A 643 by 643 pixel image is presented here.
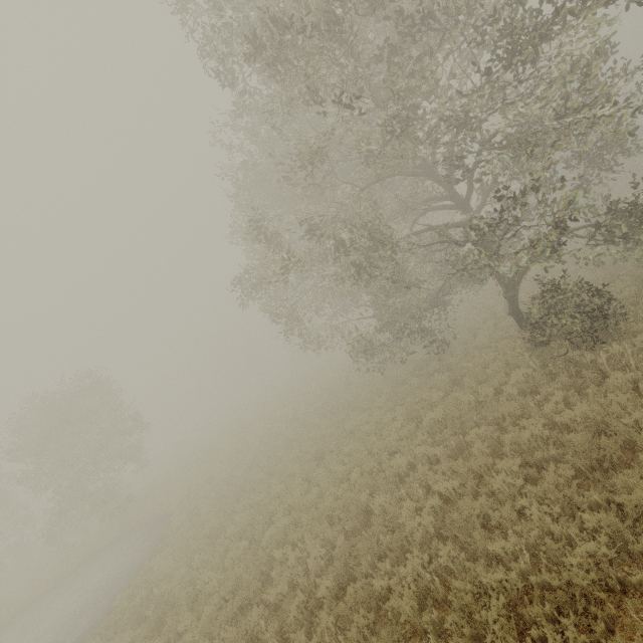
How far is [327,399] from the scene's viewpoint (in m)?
21.8

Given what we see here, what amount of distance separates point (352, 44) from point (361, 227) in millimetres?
4926

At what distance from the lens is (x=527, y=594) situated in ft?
16.4

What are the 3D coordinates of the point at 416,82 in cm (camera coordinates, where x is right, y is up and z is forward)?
(246, 618, 832)

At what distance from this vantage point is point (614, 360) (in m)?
8.39

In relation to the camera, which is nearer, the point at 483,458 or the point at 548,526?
the point at 548,526

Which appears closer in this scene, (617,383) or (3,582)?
(617,383)

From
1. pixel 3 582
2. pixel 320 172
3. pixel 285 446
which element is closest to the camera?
pixel 320 172

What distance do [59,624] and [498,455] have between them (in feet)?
65.1

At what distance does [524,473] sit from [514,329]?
8.95 m

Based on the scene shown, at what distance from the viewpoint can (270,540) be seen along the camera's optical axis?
9828mm

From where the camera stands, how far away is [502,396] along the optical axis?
9.95 metres

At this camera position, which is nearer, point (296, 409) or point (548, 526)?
point (548, 526)

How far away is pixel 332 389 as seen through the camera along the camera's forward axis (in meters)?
23.4

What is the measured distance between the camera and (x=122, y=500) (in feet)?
73.4

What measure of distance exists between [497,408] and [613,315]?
4454 millimetres

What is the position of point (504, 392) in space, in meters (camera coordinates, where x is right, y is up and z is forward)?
(5.45, -2.11, 9.55)

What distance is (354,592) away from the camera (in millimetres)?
6473

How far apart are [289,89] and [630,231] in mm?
11403

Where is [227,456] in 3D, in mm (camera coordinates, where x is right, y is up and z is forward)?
(-6885, -9904, 23562)

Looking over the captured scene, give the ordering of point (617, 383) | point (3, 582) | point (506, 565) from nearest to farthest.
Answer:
point (506, 565), point (617, 383), point (3, 582)
